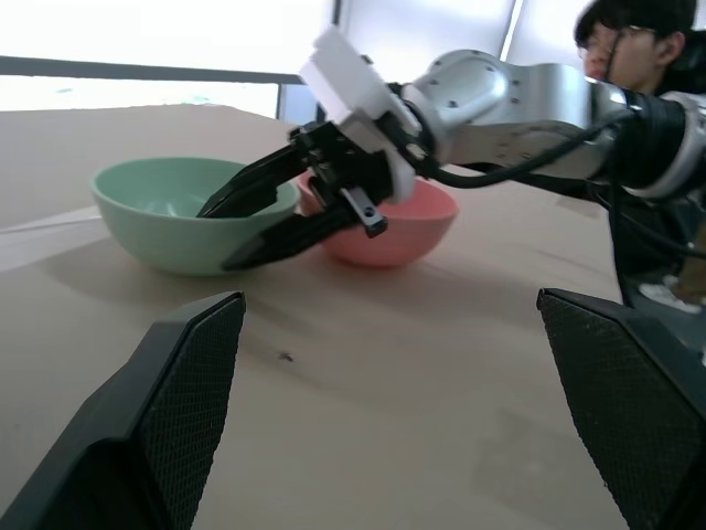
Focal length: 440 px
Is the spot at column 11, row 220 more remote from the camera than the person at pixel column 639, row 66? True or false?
false

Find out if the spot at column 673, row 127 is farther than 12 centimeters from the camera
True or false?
true

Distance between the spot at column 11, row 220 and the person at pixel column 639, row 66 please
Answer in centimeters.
about 114.8 centimeters

